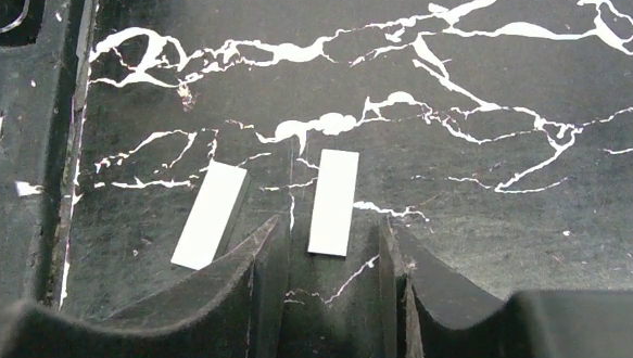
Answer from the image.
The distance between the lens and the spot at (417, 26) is 18.2 cm.
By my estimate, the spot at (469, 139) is 16.3 cm from the camera.
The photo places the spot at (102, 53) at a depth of 18.5 cm.
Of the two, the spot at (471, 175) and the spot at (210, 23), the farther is the spot at (210, 23).
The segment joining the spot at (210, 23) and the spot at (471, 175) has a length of 11.6 cm.
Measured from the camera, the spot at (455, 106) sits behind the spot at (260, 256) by 6.0 cm.
